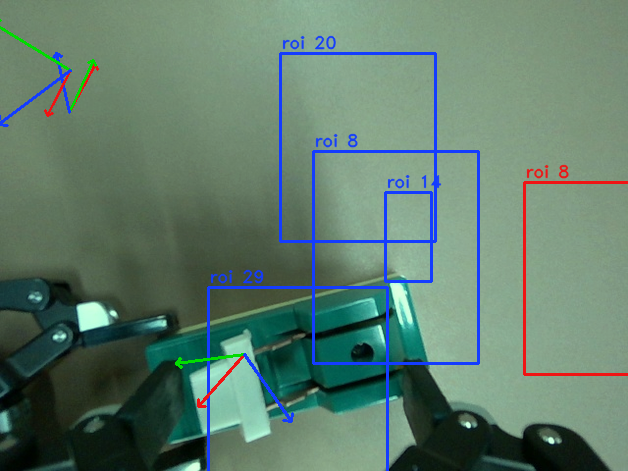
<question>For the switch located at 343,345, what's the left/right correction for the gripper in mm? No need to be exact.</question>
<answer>right by 21</answer>
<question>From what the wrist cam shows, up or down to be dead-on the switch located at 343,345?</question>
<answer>up</answer>
